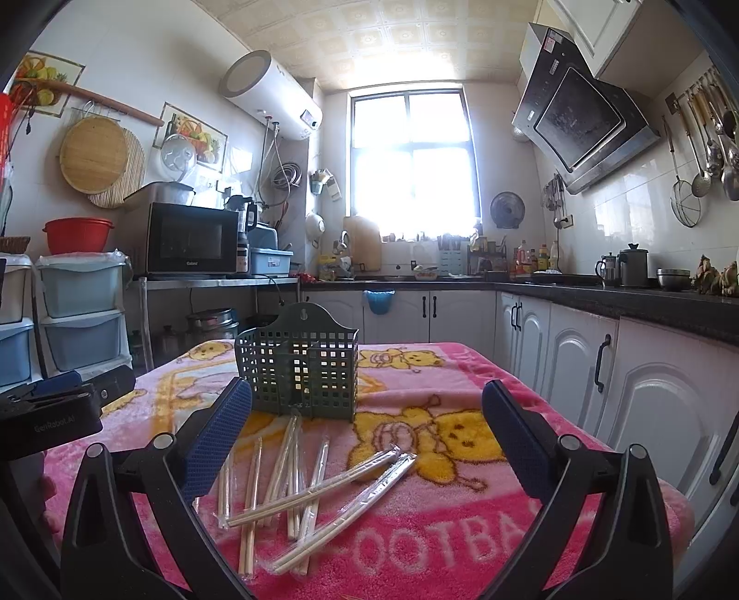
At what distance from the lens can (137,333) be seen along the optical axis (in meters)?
0.929

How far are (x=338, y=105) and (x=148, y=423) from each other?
9.641 feet

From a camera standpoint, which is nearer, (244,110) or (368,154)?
(244,110)

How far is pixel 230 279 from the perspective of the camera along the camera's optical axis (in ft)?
4.098

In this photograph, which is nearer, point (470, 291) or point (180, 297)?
point (180, 297)

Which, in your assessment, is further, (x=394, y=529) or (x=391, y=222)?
(x=391, y=222)

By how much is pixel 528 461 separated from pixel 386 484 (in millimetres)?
212

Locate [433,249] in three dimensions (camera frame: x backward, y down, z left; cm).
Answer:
(-219.0, -43.7, -53.5)

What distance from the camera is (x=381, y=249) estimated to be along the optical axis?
2.316 m

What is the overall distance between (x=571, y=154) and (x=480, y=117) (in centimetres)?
127.3

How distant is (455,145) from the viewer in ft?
7.163

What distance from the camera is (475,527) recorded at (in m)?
0.163

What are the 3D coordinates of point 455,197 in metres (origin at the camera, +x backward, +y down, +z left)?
(-2.213, -0.906, -0.756)

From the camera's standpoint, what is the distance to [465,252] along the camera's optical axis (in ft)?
6.907

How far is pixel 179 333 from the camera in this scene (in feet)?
3.622

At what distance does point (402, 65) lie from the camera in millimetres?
1872

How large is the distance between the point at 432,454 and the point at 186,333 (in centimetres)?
122.8

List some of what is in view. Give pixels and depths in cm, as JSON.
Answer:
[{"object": "chopsticks", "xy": [314, 494], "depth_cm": 21.1}, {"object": "holder", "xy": [300, 364], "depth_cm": 37.4}]
